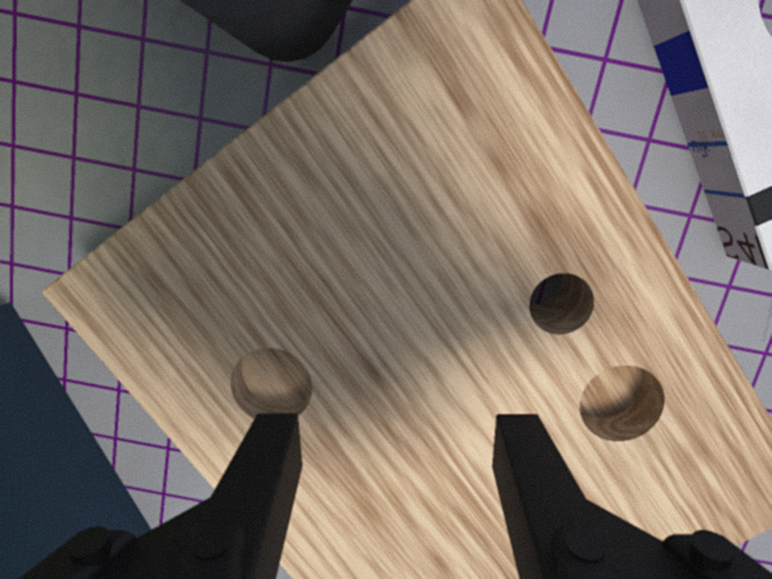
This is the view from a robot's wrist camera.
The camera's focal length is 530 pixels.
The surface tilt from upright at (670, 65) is 0 deg.
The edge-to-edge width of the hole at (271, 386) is 0.02 metres.
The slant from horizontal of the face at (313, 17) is 90 deg.
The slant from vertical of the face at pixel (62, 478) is 0 deg.
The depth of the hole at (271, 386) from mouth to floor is 0.01 metres.
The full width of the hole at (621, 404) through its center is 0.02 metres.
